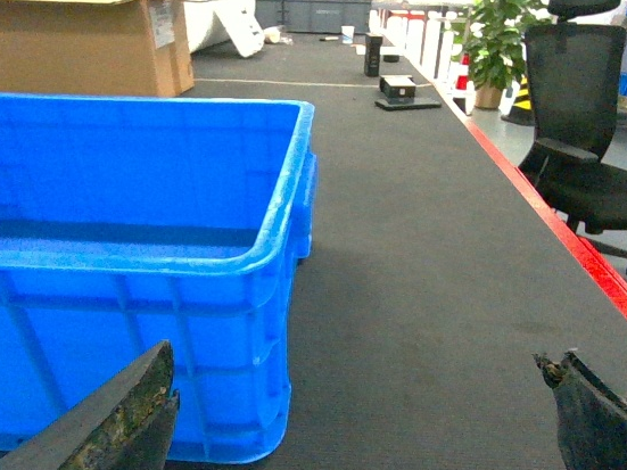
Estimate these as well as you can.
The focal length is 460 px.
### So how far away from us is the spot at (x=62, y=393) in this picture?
Around 10.7 in.

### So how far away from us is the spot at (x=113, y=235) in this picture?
Around 21.8 in.

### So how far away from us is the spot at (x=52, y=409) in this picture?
Around 10.8 in.

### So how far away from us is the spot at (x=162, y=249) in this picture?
Around 20.6 in.

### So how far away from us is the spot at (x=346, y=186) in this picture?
Around 29.5 in.

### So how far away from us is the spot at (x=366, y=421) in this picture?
Around 13.2 in.

